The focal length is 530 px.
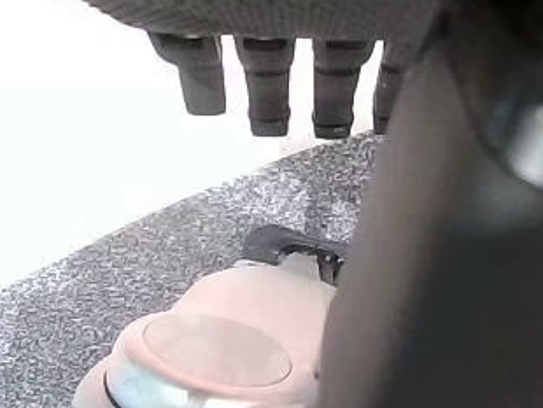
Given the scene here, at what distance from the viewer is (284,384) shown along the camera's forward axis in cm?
20.9

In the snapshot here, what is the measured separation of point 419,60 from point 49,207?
0.519 meters

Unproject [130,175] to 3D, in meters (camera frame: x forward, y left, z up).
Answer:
(0.536, 0.141, 0.028)

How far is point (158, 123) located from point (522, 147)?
0.497 m

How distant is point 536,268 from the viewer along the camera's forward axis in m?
0.071

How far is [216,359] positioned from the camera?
0.705ft

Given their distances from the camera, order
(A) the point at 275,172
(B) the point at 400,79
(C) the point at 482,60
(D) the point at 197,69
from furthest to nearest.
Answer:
(A) the point at 275,172 → (B) the point at 400,79 → (D) the point at 197,69 → (C) the point at 482,60

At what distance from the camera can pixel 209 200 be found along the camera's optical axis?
0.532m

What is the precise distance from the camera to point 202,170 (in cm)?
53.3

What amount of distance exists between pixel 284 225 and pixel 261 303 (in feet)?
0.856

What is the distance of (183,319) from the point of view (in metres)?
0.236

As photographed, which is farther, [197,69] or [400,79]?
[400,79]

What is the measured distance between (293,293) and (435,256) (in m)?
0.222

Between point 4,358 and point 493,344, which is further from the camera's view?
point 4,358

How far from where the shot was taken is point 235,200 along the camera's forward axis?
53.2 cm

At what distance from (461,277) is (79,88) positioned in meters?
0.529

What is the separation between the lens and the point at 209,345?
22.1cm

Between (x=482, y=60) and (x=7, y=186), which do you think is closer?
(x=482, y=60)

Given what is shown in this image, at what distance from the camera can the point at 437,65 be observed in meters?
0.074

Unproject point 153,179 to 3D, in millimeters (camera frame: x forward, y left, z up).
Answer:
(535, 119, 25)

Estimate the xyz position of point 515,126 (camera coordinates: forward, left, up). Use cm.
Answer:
(6.6, -3.1, 1.0)

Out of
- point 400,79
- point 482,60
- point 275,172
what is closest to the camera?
point 482,60

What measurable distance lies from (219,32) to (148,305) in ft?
1.517
